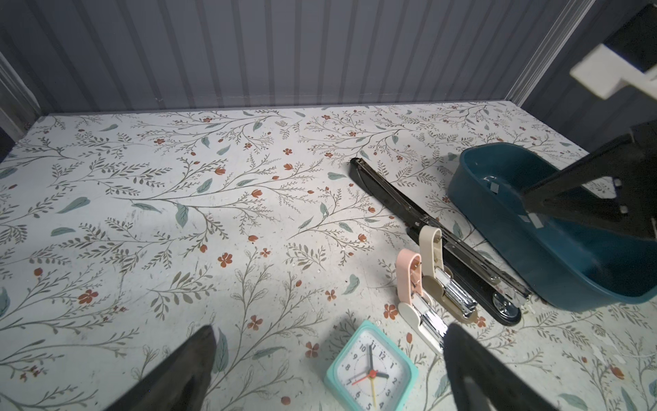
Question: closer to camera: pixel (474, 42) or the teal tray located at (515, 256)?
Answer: the teal tray located at (515, 256)

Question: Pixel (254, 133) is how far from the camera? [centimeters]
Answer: about 43.7 cm

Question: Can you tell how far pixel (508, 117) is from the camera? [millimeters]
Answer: about 627 mm

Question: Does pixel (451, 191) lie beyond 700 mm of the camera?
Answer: no

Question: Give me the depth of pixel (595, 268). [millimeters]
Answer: about 330 mm

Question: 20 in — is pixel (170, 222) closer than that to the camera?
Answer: yes

